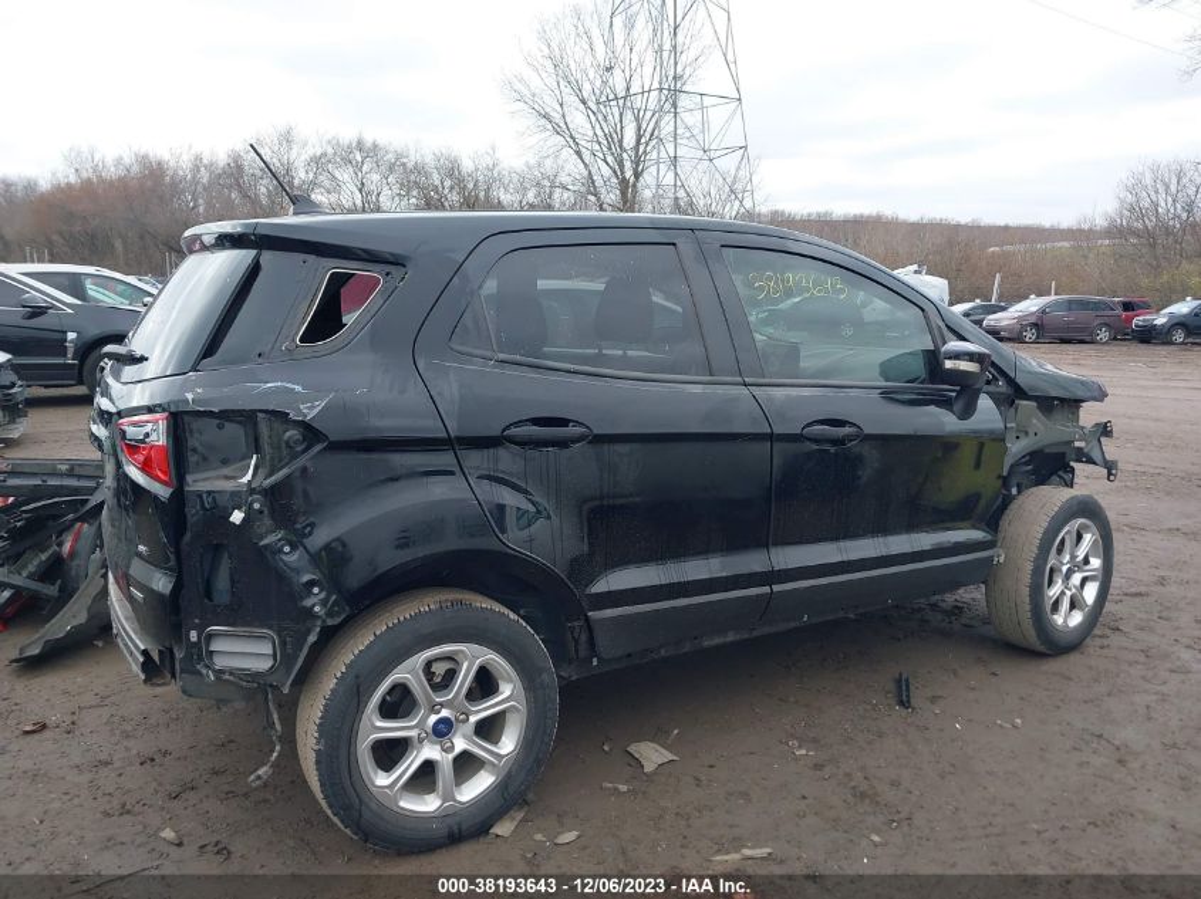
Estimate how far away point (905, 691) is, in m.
3.775
